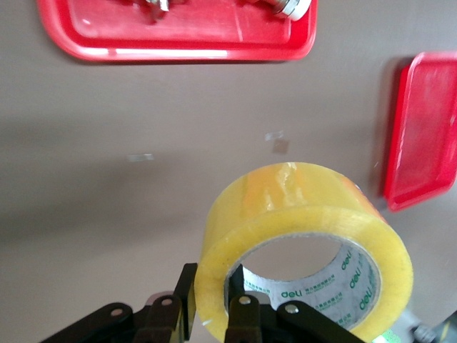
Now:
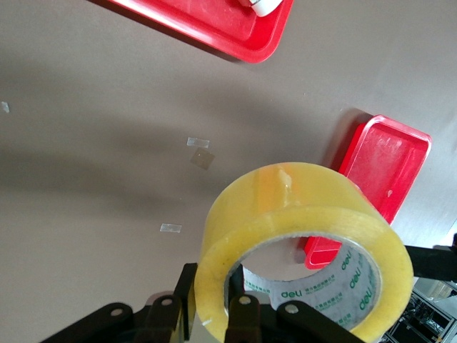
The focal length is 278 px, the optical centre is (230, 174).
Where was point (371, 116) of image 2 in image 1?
[412, 57]
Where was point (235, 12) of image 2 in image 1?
[273, 25]
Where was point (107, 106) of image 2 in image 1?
[206, 132]
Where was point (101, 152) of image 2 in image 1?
[210, 167]
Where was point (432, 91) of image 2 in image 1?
out of view
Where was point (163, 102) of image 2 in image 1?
[241, 114]
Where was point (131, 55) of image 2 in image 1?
[212, 89]
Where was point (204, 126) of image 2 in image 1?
[275, 121]
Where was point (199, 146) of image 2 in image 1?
[276, 138]
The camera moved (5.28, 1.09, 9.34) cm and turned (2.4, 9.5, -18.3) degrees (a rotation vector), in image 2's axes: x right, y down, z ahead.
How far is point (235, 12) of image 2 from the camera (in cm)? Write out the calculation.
In image 1: (273, 25)
Lens distortion: small
Corrected for the turn = (273, 25) rotated by (-2.4, -9.5, 18.3) degrees = (268, 56)
Parallax in y = 56 - 12 = 44 px
Pixels from centre = 56 - 174 = -118 px
Depth = (focal length · move down - pixels from centre · move ahead) / parallax = (278 · 1.09 - (-118) · 9.34) / 44 = (303.02 - (-1102.12)) / 44 = 1405.14 / 44 = 31.9 cm
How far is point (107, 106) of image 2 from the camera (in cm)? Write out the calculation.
In image 1: (206, 132)
Lens distortion: small
Corrected for the turn = (206, 132) rotated by (-2.4, -9.5, 18.3) degrees = (173, 130)
Parallax in x = 173 - 107 = 66 px
Pixels from centre = 173 - 230 = -57 px
Depth = (focal length · move right - pixels from centre · move ahead) / parallax = (278 · 5.28 - (-57) · 9.34) / 66 = (1467.84 - (-532.38)) / 66 = 2000.22 / 66 = 30.3 cm
